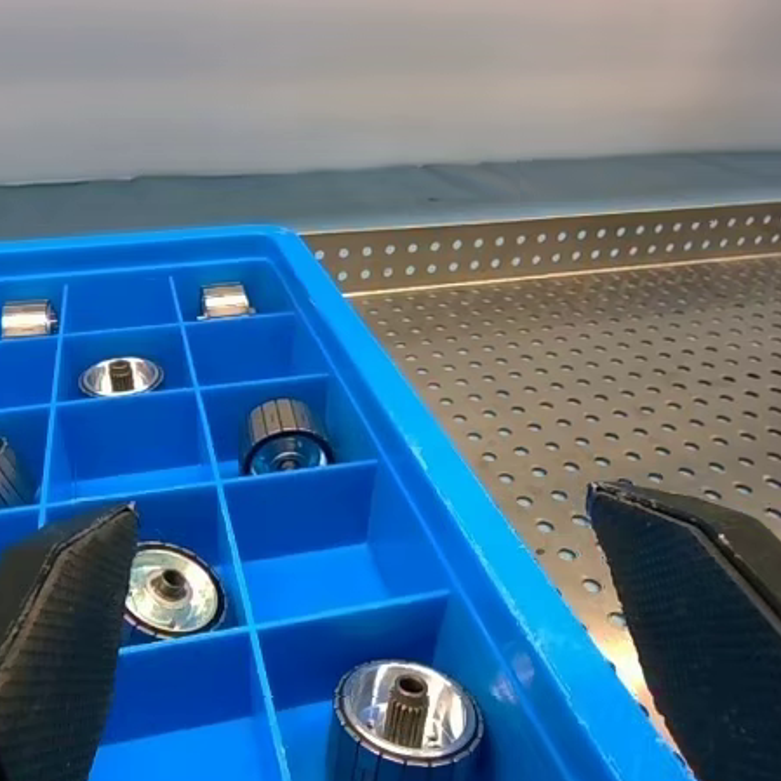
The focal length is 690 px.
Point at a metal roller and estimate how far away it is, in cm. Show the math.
Pixel: (407, 726)
Edges: (329, 737), (477, 757)
Apparent size = √((477 - 329)² + (757 - 737)²) = 149 px
Physical size ≈ 3.5 cm
Distance from the camera = focal length · physical size / apparent size = 690 · 3.5 / 149 = 16.2 cm
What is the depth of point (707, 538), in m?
0.078
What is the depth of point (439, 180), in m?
0.668
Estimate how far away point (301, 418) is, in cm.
25.5
